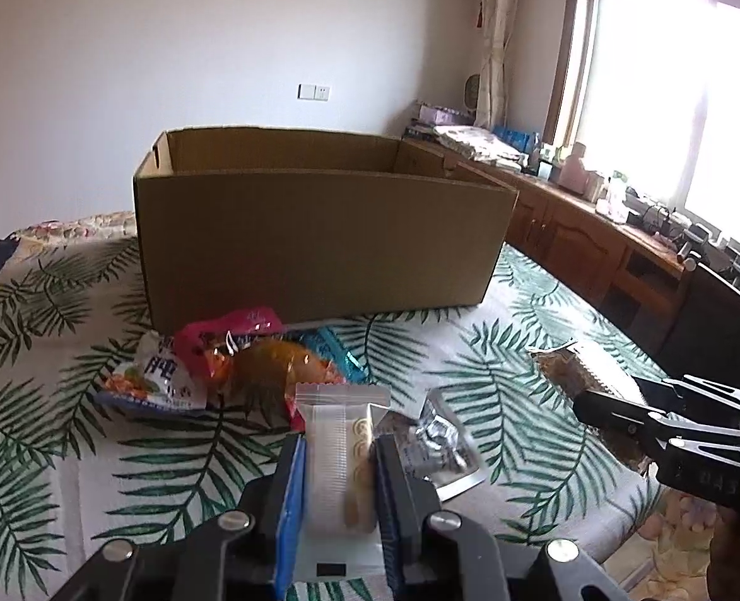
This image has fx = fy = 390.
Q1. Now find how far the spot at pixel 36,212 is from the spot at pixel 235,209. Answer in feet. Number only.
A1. 6.9

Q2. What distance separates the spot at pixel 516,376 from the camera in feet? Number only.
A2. 1.0

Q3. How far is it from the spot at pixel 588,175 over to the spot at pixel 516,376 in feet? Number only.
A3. 5.3

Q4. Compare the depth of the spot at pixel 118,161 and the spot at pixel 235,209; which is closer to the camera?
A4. spot at pixel 235,209

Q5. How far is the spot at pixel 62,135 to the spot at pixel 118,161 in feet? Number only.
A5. 1.2

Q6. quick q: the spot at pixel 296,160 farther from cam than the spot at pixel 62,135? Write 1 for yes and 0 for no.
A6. 0

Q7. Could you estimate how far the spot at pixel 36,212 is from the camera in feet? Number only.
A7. 4.8

